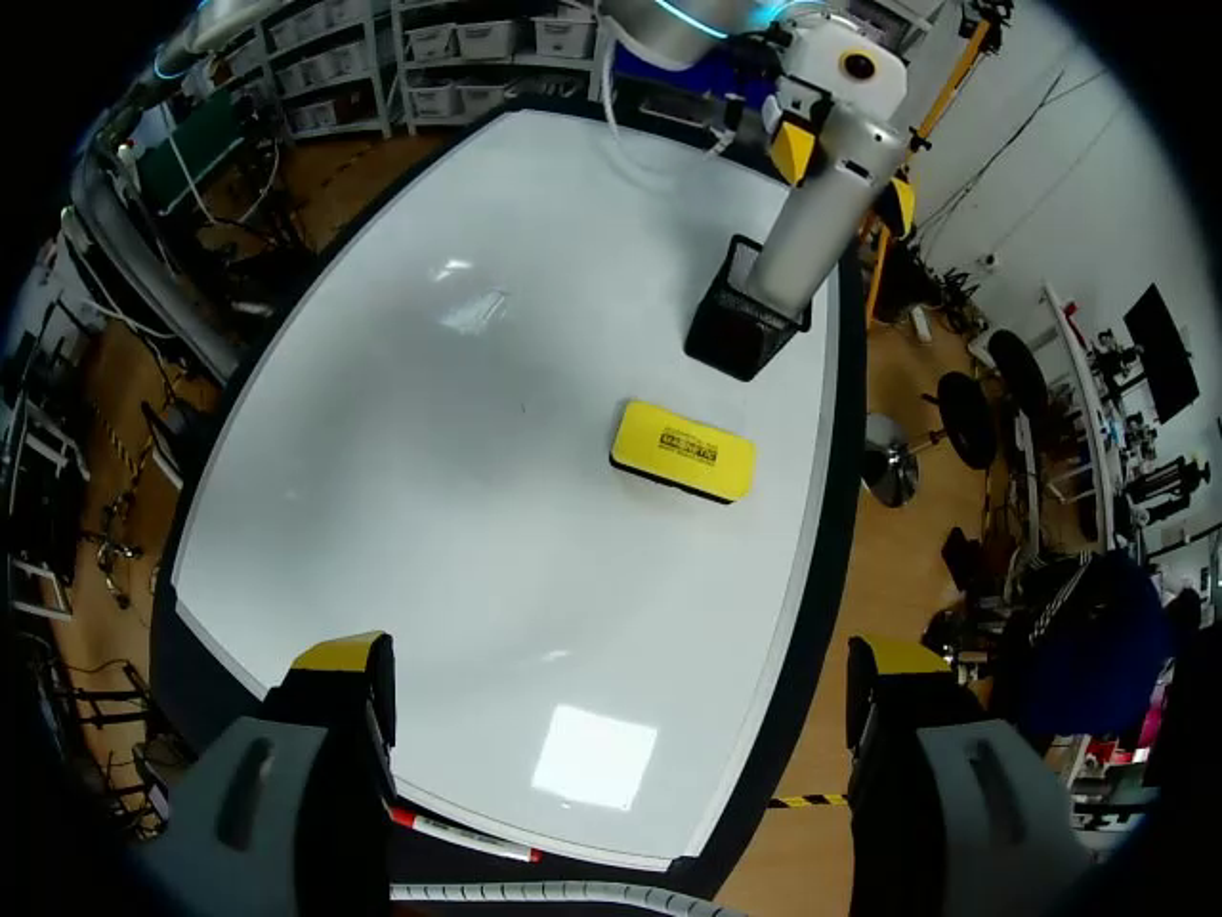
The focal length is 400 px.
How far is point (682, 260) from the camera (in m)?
0.40
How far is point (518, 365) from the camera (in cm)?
33.1
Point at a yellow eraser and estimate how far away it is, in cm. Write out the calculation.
Pixel: (663, 447)
Opposite edges: (619, 431), (751, 477)
Size in the image = √((751 − 619)² + (477 − 431)²) = 140 px
Real size ≈ 10.8 cm
Distance from the camera = focal length × real size / size in the image = 400 × 10.8 / 140 = 30.9 cm
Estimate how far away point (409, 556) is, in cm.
27.2
